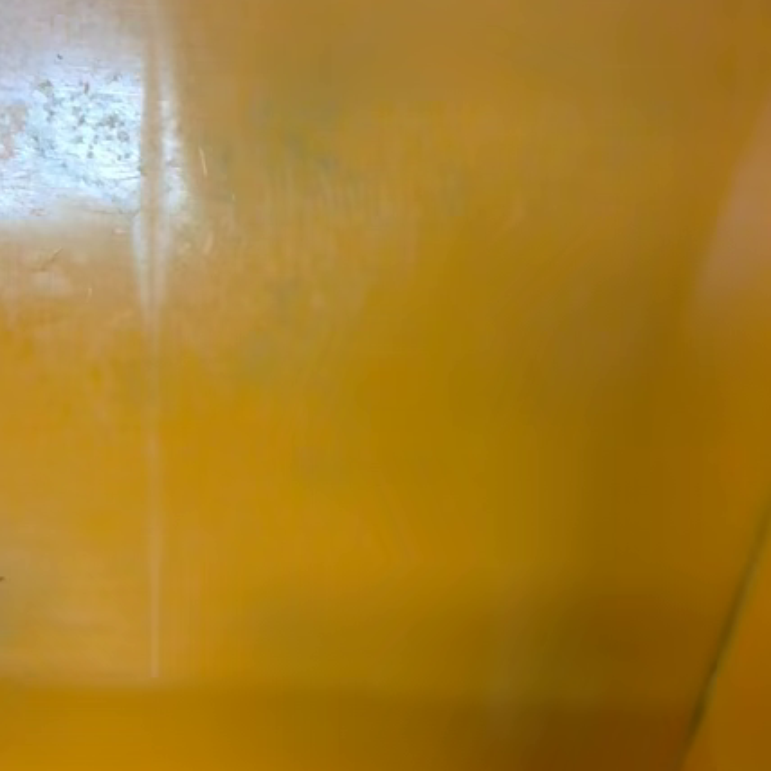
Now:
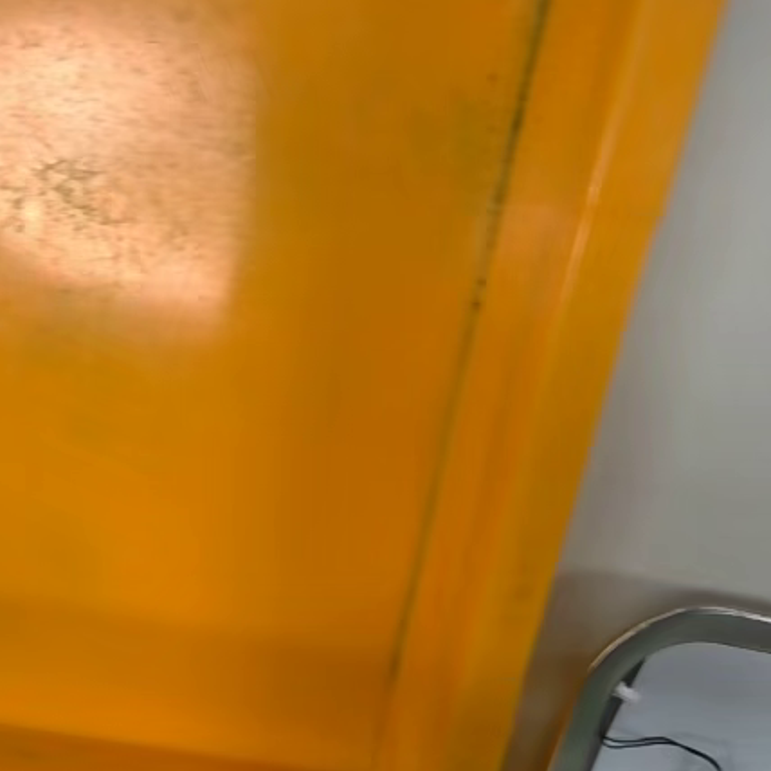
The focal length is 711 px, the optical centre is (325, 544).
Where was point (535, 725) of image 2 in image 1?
out of view
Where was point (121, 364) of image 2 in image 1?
[367, 371]
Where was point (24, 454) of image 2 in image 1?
[235, 500]
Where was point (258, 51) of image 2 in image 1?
out of view
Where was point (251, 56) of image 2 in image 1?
out of view
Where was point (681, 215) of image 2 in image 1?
out of view
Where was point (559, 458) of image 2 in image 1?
out of view
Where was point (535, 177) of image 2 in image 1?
out of view
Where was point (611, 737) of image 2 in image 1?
out of view
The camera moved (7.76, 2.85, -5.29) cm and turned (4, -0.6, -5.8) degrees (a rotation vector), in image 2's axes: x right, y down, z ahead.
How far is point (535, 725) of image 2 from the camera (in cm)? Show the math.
Same point in image 1: out of view, so can't triangulate
Estimated depth ≈ 26.0 cm
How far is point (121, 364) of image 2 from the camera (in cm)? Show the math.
Same point in image 1: (367, 371)
Lens distortion: small
Without the rotation = (367, 371) rotated by (-4, 0.6, 5.8) degrees = (388, 428)
Parallax in x = 388 − 121 = 267 px
Pixels from centre = 388 − 325 = 63 px
Depth = (focal length × move right − pixels from centre × move ahead) / parallax = (711 × 7.76 − 63 × (-5.29)) / 267 = (5517.36 − (-333.27)) / 267 = 5850.63 / 267 = 21.9 cm
